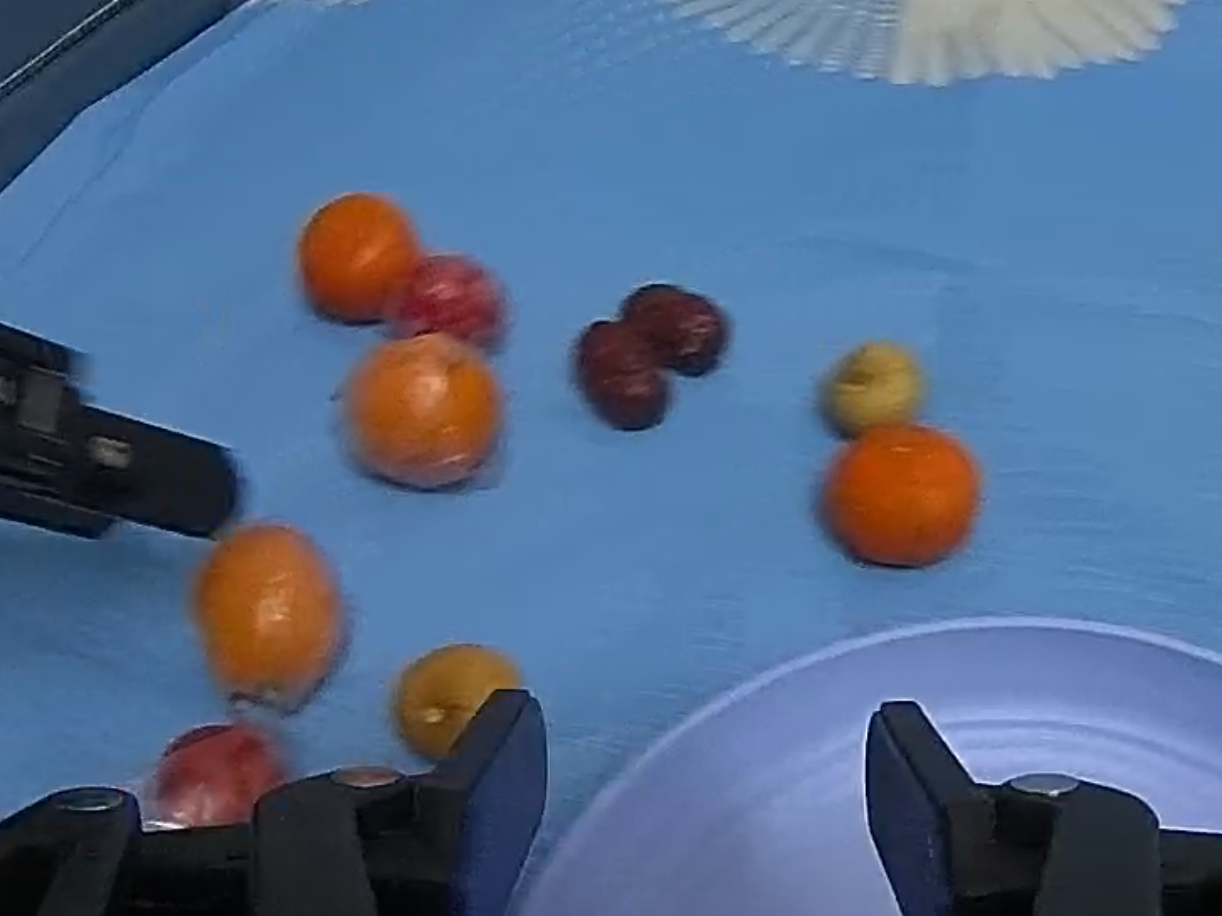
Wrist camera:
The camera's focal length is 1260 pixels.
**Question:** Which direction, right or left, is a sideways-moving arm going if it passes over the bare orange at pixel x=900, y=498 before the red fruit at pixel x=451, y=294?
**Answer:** left

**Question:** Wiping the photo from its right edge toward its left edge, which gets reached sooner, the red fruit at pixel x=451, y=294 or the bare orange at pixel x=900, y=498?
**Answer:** the bare orange

